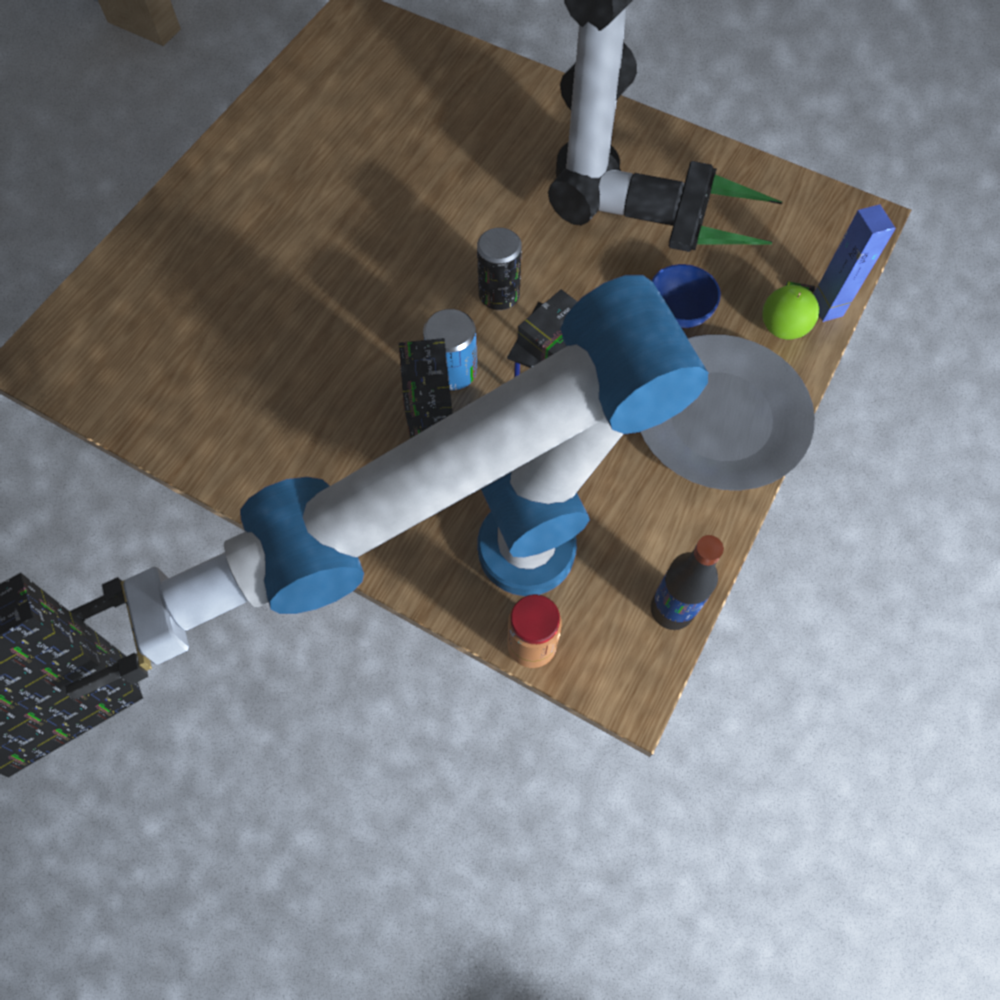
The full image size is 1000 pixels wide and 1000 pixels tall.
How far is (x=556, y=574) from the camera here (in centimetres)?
116.3

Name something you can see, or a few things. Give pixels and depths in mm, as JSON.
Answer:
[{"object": "bowl", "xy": [688, 293], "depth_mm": 1385}, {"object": "can", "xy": [499, 268], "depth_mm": 1282}]

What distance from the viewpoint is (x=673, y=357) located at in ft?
2.565

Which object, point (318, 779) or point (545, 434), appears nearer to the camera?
point (545, 434)

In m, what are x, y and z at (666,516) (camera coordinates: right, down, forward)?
(0.236, 0.023, 1.236)

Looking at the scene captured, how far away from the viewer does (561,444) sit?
911 millimetres

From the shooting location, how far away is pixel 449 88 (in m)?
1.579

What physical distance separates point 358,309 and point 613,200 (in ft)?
1.413

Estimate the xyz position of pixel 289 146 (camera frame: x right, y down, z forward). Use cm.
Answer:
(-36.7, -61.6, 152.1)

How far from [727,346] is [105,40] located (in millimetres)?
2292

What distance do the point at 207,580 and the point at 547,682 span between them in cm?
46.2

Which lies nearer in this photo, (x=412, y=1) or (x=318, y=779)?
(x=318, y=779)

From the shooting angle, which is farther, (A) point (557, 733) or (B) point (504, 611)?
(A) point (557, 733)

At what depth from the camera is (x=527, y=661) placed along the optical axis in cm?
111.3

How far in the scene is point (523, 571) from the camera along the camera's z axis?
1165 millimetres

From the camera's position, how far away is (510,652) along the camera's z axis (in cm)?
113.7

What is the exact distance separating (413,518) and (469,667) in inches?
39.55

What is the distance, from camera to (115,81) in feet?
8.327
